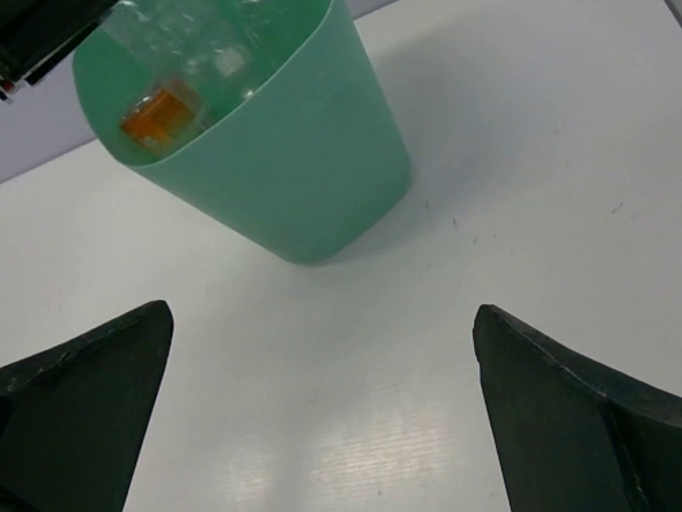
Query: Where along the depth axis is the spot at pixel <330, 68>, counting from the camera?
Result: I'd say 36.7 centimeters.
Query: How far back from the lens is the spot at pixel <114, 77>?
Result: Approximately 45.0 centimeters.
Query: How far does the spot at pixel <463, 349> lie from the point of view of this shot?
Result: I'd say 49.0 centimeters.
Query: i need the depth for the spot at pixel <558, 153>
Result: Roughly 52.0 centimeters from the viewpoint.
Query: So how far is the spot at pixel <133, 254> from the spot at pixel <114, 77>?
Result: I'd say 29.4 centimeters.
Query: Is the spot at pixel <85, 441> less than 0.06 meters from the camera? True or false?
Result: false
